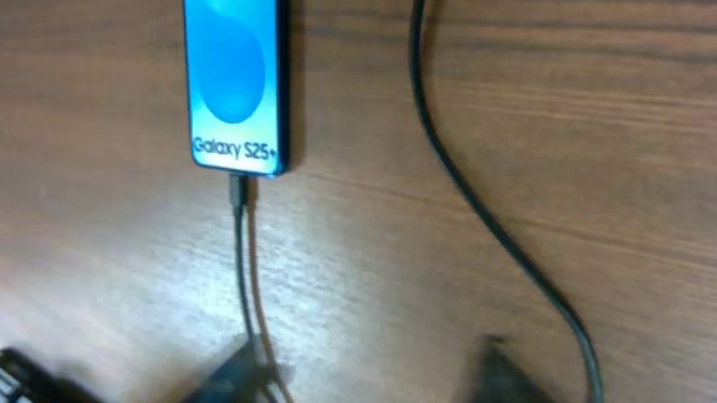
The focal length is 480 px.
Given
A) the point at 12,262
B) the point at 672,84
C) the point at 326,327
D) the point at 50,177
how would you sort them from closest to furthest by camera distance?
the point at 672,84, the point at 326,327, the point at 50,177, the point at 12,262

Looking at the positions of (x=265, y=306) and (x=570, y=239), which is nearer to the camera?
(x=570, y=239)

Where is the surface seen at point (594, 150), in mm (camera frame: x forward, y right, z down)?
(176, 89, -19)

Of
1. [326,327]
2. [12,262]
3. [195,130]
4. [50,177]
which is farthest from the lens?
[12,262]

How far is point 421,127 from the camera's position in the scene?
0.215m

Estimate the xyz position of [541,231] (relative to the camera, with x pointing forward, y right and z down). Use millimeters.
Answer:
(193, 75, 12)

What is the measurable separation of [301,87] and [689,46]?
17.1 centimetres

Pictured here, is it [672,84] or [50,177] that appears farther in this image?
[50,177]

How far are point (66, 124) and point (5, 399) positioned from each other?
297 millimetres

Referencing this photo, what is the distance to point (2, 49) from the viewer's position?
0.435 m

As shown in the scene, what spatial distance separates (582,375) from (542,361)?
0.016 meters

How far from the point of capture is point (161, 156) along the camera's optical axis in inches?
12.86

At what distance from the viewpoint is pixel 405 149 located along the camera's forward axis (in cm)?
22.1

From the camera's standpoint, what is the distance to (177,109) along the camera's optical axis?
310 millimetres

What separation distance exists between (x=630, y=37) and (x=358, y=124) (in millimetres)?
121

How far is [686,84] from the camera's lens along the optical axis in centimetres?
15.7

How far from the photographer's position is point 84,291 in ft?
1.371

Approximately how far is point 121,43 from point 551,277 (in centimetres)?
31.4

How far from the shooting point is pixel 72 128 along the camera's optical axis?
38.7cm

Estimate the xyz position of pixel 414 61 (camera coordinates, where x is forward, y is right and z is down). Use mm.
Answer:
(208, 25, -62)

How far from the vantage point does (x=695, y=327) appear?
6.60 inches

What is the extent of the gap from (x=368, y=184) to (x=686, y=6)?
14.6 cm

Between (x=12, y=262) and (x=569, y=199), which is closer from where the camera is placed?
(x=569, y=199)
